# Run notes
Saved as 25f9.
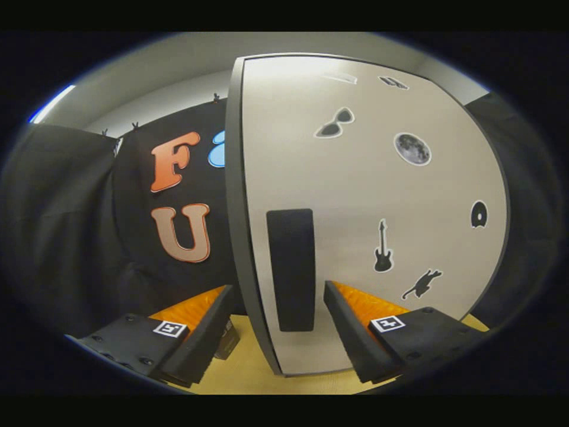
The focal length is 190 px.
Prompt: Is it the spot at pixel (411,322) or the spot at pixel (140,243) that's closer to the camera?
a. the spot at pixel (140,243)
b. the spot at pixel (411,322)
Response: b

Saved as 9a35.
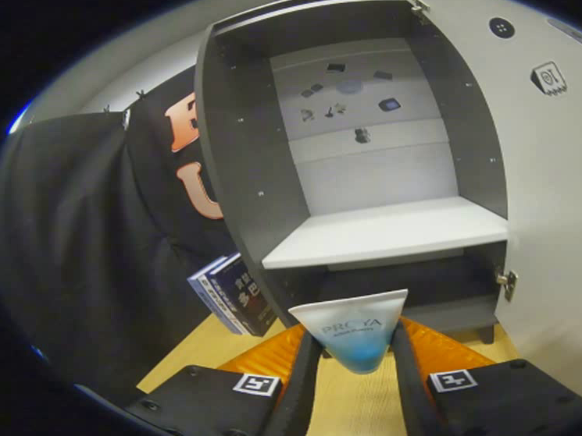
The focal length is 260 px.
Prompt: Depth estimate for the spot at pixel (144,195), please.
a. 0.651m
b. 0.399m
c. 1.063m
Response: c

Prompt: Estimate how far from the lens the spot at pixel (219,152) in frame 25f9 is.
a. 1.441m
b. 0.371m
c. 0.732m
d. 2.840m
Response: c

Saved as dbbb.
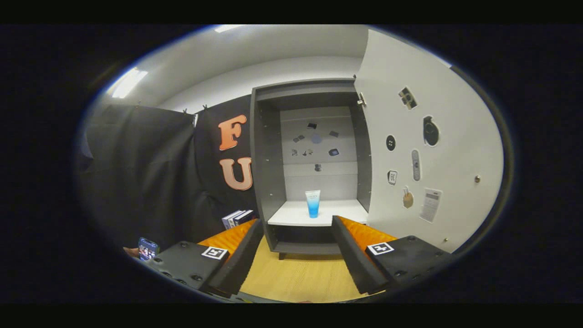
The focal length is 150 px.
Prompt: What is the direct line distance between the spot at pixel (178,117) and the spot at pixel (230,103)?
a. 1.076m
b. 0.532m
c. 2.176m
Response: b

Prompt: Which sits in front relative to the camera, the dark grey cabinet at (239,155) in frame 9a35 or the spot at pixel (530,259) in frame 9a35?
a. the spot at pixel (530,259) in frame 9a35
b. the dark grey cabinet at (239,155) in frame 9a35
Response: a

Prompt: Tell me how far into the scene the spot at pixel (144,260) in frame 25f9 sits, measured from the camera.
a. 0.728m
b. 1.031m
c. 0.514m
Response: a

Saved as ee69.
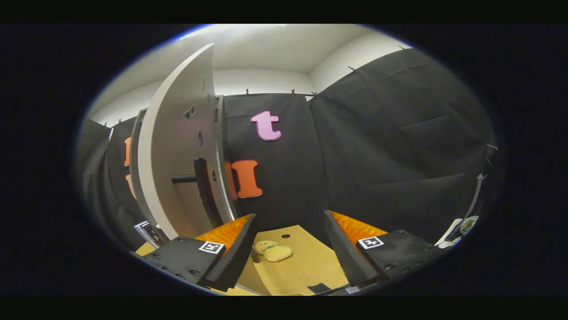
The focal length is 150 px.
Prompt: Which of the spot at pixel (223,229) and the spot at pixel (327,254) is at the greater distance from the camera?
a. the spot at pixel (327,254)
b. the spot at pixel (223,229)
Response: a

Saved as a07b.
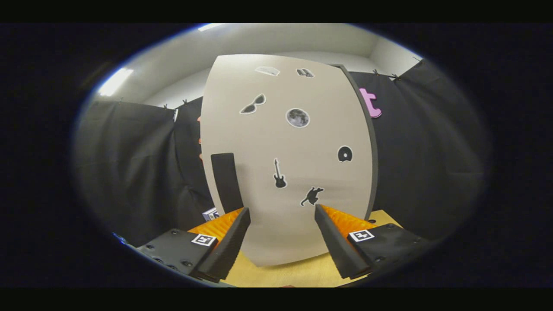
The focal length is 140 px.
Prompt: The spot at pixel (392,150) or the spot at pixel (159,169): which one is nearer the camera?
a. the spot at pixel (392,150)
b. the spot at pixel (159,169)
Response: a

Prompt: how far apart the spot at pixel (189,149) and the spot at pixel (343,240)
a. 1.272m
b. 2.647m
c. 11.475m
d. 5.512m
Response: a

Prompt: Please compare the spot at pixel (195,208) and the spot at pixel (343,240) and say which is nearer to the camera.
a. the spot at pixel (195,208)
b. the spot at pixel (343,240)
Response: b

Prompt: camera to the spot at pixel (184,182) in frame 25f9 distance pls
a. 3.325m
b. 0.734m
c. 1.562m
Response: b

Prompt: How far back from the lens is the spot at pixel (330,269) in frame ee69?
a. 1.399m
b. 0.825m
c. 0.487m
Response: c

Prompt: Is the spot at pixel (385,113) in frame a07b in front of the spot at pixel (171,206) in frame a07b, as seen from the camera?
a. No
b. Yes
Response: b

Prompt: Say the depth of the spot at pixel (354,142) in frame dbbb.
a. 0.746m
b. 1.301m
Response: a

